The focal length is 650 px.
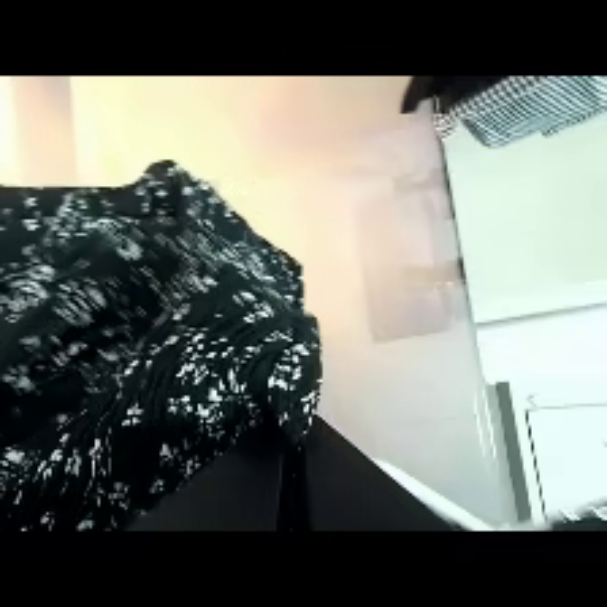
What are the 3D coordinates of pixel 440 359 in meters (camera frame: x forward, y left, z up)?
(0.856, -0.207, -0.058)

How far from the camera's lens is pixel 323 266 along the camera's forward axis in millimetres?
685

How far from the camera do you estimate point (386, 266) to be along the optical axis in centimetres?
78.7

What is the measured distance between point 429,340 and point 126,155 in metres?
0.490

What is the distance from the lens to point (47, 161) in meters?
0.438

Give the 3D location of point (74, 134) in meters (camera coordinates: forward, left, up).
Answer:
(0.459, 0.147, 0.128)

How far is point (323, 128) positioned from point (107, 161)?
32.1cm

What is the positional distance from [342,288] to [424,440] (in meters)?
0.224

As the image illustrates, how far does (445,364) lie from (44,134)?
0.600 meters

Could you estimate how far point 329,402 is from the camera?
25.72 inches

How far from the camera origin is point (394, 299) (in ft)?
2.589

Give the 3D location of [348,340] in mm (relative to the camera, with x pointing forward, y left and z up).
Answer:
(696, -70, -27)

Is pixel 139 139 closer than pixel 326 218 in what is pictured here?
Yes

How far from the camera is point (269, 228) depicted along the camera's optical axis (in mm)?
620

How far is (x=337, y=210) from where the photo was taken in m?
0.726

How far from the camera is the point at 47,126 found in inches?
17.47

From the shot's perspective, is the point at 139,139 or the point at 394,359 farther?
the point at 394,359

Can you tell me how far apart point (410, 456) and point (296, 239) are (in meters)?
0.294

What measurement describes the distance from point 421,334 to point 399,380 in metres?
0.089

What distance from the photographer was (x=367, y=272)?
0.750 m
